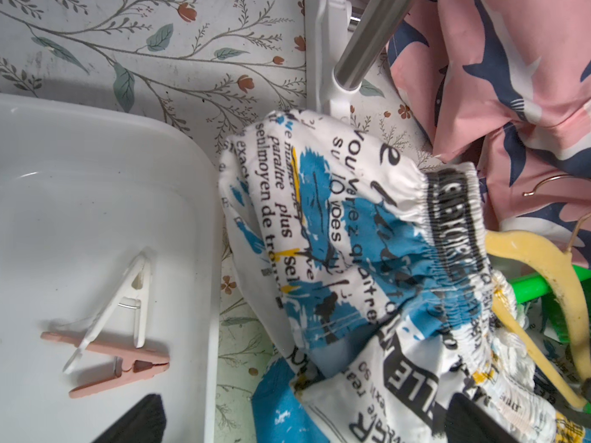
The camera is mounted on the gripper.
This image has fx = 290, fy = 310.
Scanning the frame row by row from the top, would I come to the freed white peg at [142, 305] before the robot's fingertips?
yes
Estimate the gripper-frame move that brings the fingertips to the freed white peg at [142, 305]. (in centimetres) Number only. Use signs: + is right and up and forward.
-11.2, -3.7, 9.9
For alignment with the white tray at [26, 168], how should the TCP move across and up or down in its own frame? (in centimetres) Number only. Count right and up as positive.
-18.6, 4.4
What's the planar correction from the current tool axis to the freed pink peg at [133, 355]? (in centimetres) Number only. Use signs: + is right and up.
-11.5, -6.1
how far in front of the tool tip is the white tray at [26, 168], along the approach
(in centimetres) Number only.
13.2
